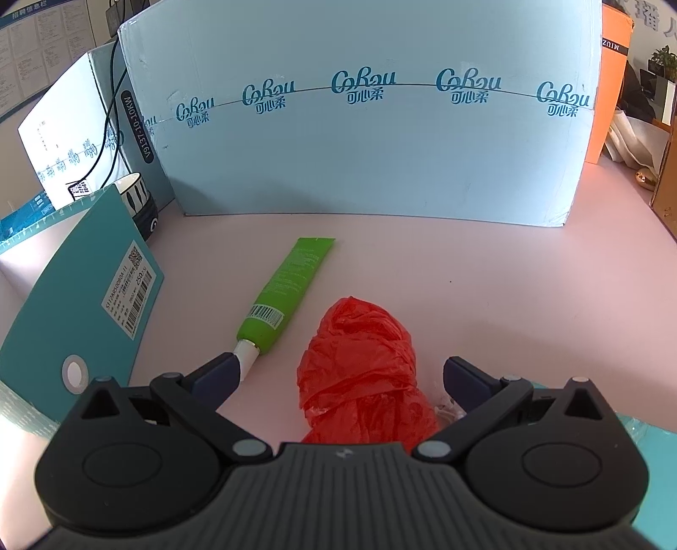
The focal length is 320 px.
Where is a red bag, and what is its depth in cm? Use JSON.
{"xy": [356, 373], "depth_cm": 13.8}
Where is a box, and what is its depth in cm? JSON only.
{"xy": [426, 108], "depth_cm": 22.3}
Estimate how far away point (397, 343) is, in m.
0.156
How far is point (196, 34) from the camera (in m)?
0.200
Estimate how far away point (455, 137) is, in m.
0.236
